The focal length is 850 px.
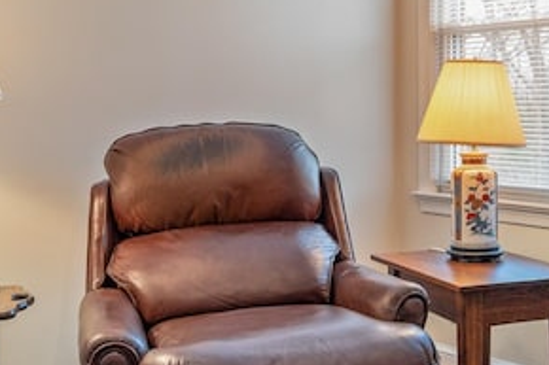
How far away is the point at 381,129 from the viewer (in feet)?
12.5

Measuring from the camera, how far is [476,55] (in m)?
3.50

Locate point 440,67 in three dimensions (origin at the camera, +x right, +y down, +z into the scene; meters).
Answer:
(0.74, -0.51, 3.68)

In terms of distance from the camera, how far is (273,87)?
3.49 metres

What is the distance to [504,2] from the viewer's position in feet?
11.0

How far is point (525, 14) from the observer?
3273mm

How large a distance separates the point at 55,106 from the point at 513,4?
1806 mm

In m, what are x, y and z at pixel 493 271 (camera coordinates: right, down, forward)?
(0.70, 0.29, 2.69)

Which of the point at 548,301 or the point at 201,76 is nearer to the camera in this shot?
the point at 548,301

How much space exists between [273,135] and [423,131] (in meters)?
0.52

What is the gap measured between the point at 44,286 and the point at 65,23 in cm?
91

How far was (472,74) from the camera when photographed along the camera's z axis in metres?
2.81

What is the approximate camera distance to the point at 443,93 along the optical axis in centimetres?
286

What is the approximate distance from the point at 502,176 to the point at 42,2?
6.24 ft

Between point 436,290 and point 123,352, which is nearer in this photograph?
point 123,352

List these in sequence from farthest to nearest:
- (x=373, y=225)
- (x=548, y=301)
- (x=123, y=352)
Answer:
(x=373, y=225), (x=548, y=301), (x=123, y=352)

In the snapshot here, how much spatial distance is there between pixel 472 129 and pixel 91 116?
1343 mm

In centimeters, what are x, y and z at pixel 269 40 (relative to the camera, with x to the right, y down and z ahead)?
(-2, -58, 346)

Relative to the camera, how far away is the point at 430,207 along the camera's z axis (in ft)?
12.3

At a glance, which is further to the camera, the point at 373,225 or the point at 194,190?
the point at 373,225

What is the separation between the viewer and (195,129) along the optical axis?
2.87m

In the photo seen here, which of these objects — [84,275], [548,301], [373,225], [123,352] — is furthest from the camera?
[373,225]

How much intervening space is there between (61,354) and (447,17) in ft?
6.74
